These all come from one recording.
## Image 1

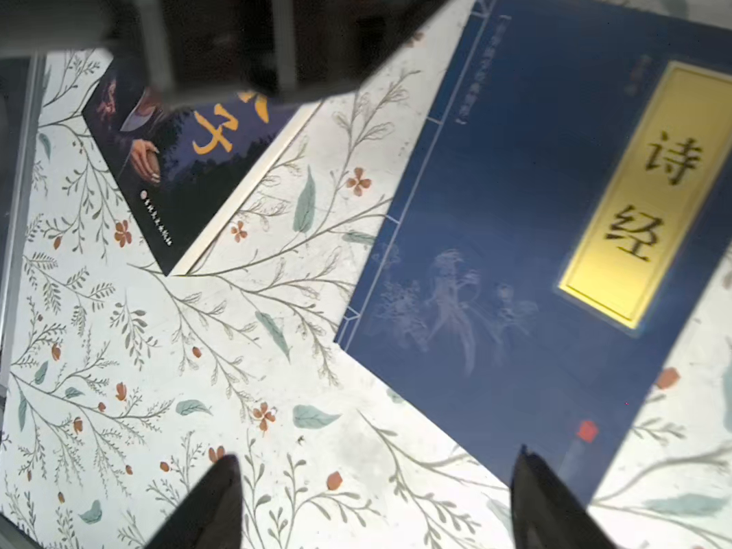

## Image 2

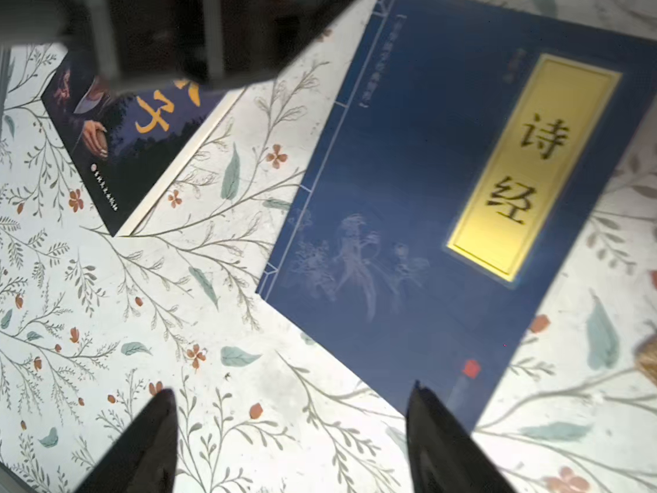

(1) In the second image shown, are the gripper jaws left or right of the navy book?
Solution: left
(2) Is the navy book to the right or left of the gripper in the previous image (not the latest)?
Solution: right
